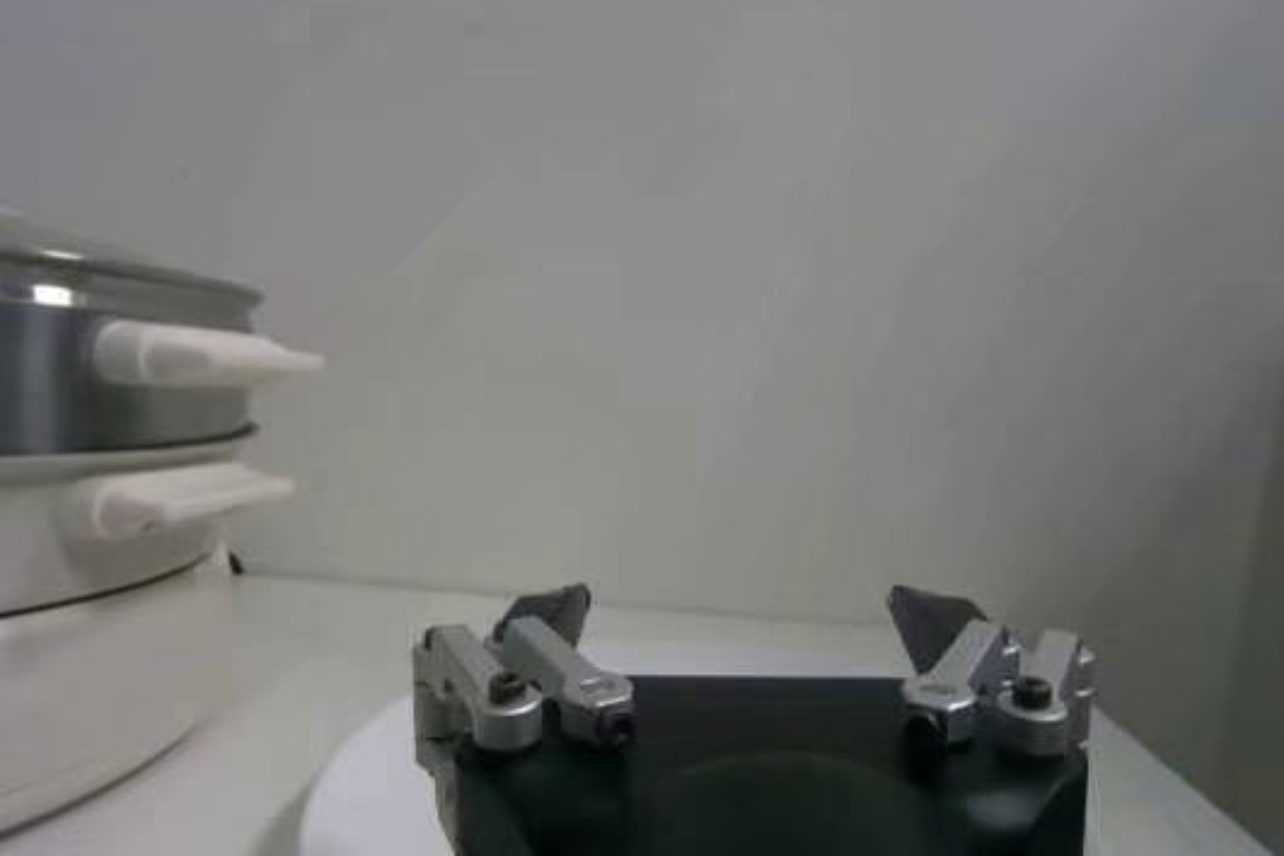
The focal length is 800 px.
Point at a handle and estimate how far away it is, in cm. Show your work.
Location: (151, 354)
Endpoints: (96, 349), (312, 371)
Apparent span = √((312 - 96)² + (371 - 349)²) = 217 px
Actual span ≈ 8.7 cm
Depth = focal length × actual span / apparent span = 800 × 8.7 / 217 = 32.1 cm
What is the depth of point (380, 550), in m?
0.67
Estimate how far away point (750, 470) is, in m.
0.68
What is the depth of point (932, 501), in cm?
68.0
